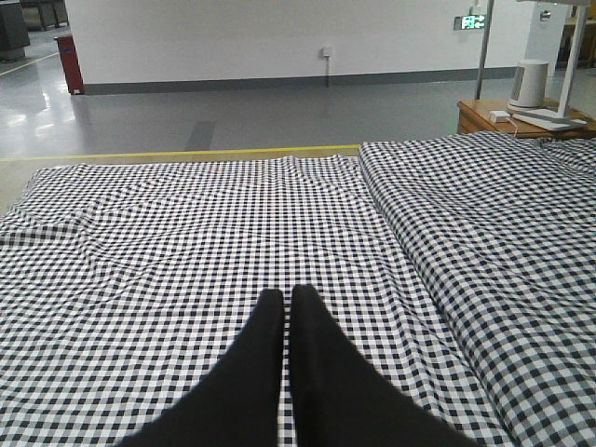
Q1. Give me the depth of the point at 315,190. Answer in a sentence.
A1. The distance from the camera to the point at 315,190 comes out to 49.5 inches.

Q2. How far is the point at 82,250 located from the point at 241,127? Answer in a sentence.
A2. In the real scene, the point at 82,250 and the point at 241,127 are separated by 101.0 inches, point to point.

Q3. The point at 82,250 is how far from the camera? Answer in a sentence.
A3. The point at 82,250 appears at a camera distance of 40.0 inches.

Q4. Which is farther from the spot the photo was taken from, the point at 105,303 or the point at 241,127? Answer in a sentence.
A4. Between the point at 241,127 and the point at 105,303, the one that lies farther from the camera is the point at 241,127.

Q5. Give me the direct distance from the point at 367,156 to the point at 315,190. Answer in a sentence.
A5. A straight line from the point at 367,156 to the point at 315,190 would be 7.9 inches long.

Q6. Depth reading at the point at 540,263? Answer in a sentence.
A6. The camera sees the point at 540,263 at a depth of 30.8 inches.

